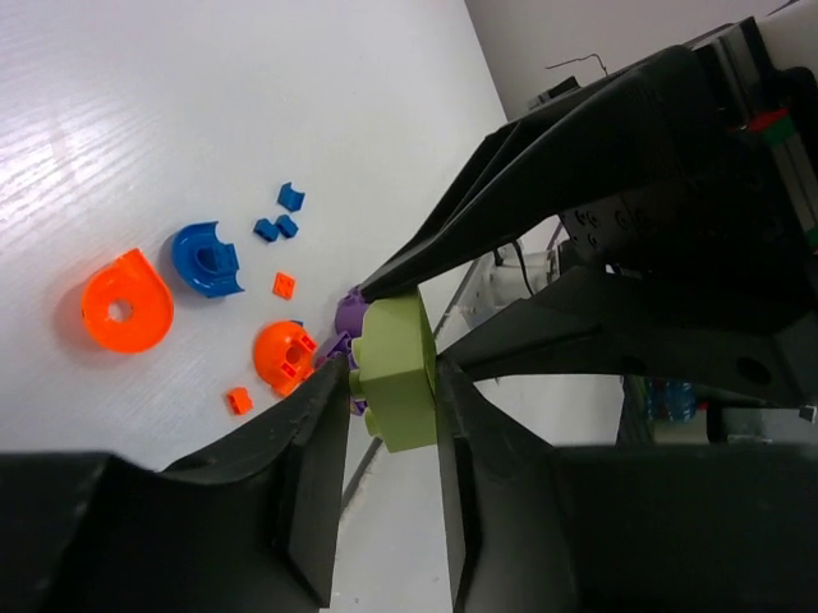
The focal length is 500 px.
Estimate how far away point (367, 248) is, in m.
0.452
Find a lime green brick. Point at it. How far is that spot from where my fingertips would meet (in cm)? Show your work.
Where the fingertips would meet: at (391, 369), depth ≈ 14.9 cm
Lime green brick: at (396, 351), depth ≈ 14.8 cm
Ahead = object depth - fingertip depth = 14.8 - 14.9 = -0.1 cm
Right of the fingertips ≈ 0.2 cm
Down from the fingertips ≈ -0.5 cm
Distance = √(ahead² + right² + down²) = √((-0.1)² + 0.2² + (-0.5)²) = 0.5 cm
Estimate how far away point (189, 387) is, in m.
0.304
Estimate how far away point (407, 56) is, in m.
0.534
